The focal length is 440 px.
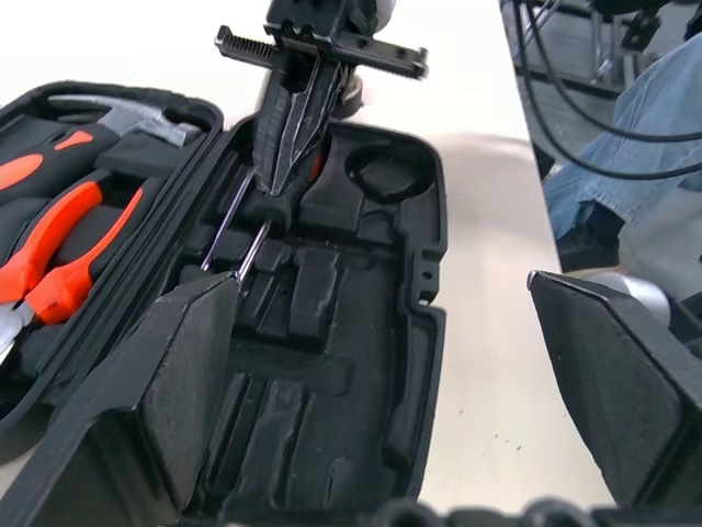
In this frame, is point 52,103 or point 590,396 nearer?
point 590,396

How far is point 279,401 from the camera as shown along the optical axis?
0.177 meters

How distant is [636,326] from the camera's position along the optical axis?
0.230 ft

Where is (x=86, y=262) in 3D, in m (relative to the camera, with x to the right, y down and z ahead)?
(-0.126, -0.001, 0.204)

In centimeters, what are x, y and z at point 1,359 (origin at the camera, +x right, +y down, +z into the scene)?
(-14.0, 3.8, 17.1)

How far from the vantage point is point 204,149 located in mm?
266

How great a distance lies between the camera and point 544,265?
0.871 ft

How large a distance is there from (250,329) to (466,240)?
0.481ft

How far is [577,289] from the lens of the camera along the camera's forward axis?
0.278 feet

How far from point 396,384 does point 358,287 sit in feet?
0.194

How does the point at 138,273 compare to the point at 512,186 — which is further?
the point at 512,186

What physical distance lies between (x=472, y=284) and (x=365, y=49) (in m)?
0.138

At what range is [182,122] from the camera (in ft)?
0.999

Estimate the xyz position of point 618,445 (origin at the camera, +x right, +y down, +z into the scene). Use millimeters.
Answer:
(44, 30, 71)

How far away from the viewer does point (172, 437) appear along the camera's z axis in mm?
65

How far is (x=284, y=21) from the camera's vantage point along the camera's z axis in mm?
204

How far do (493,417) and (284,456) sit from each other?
0.098 m

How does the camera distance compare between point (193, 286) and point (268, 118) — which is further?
point (268, 118)

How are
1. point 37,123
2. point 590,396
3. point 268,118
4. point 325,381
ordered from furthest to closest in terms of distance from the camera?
point 37,123
point 268,118
point 325,381
point 590,396

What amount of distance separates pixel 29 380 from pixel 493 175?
0.299m

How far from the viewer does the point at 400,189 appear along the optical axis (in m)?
0.272

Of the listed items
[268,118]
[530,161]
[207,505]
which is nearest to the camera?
[207,505]

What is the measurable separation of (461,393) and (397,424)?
48 millimetres
